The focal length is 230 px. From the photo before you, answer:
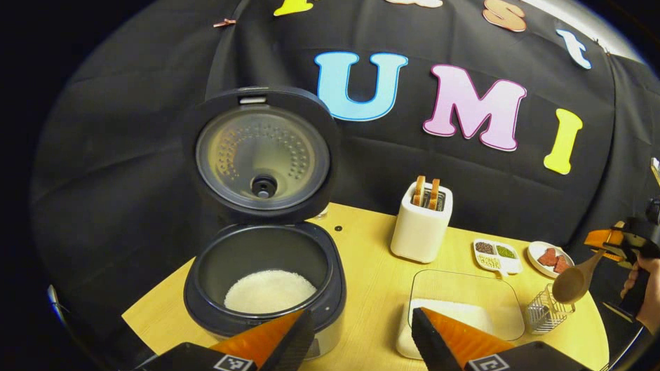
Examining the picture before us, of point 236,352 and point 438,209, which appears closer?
point 236,352

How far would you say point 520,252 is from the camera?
19.76 inches

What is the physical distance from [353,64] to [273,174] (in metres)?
0.611

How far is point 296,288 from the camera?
358mm

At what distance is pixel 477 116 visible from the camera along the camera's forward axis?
1.987 feet

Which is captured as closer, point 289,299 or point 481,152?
point 289,299

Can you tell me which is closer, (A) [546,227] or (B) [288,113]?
(B) [288,113]

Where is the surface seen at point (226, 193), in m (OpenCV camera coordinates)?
(-0.176, 0.010, 0.354)

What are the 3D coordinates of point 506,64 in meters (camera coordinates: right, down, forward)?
(0.573, -0.518, 0.480)

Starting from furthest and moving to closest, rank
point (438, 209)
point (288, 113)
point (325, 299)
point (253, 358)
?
point (438, 209) → point (288, 113) → point (325, 299) → point (253, 358)

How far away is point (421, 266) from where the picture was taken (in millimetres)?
489

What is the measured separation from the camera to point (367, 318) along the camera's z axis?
34.2 cm

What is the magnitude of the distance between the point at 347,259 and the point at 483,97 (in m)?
0.731

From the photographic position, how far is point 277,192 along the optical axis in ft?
1.197

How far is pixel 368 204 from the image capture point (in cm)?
85.1

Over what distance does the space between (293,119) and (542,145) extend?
838 millimetres

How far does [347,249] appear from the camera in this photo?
1.828 feet

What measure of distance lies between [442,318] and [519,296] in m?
0.500

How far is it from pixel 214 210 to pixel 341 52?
72.8 cm

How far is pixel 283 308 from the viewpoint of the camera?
0.304 metres

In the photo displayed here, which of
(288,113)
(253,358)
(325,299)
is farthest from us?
(288,113)

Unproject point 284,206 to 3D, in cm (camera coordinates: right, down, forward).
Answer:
(-7.9, 4.0, 38.0)

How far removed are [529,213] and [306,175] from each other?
85.7 centimetres
